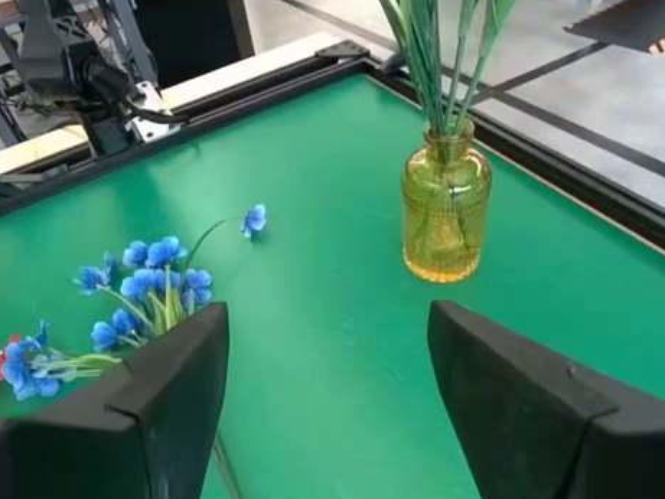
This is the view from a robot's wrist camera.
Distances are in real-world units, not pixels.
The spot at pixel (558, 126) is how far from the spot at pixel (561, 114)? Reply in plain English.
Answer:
It comes to 9.1 cm.
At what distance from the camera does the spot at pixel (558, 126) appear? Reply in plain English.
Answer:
Close to 199.6 cm.
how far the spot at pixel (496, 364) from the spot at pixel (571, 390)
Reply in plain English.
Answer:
About 1.5 cm.
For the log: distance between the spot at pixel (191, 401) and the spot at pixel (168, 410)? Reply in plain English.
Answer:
roughly 1.0 cm
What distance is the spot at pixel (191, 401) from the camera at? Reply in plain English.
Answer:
7.2 cm, roughly.
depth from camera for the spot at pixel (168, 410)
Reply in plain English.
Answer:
It's roughly 6.3 cm from the lens.
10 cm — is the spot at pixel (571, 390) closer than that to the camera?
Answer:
yep
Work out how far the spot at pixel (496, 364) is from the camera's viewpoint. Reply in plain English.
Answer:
Approximately 8.1 cm.
